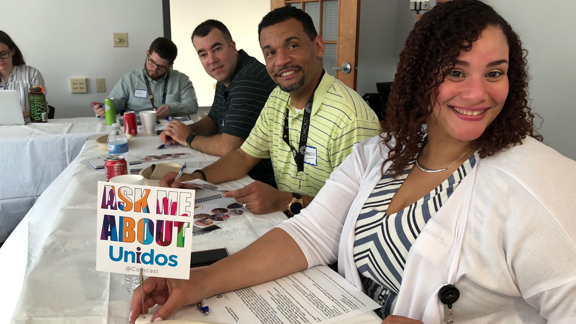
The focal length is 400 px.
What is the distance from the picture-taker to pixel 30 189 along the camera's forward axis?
7.97 feet

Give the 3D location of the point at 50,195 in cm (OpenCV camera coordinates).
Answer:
(-84, 12, 140)

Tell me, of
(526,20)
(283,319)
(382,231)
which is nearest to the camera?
(283,319)

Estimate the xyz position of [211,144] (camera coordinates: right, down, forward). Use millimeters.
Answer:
(-375, -85, 1949)

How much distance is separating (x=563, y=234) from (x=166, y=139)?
1.86m

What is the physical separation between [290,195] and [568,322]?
0.83 meters

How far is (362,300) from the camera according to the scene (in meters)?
0.79

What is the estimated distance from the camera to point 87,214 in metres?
1.18

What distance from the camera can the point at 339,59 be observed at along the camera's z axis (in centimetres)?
303

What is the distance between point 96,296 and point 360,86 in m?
4.13

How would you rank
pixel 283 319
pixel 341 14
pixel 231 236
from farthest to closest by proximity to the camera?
pixel 341 14 > pixel 231 236 > pixel 283 319

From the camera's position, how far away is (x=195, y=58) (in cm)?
519

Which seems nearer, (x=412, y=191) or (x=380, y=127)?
(x=412, y=191)

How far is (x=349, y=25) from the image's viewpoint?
292 cm

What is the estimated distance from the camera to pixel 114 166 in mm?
1417

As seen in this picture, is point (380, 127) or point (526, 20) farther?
point (526, 20)

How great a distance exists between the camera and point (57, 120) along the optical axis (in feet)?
9.09

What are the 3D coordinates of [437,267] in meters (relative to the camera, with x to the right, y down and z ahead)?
(0.28, 0.20, 0.75)

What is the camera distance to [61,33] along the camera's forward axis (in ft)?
12.3

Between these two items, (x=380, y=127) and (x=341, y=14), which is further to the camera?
(x=341, y=14)

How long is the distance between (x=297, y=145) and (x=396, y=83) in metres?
0.70

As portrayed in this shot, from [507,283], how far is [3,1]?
4459 millimetres

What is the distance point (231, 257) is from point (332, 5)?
2.64 m
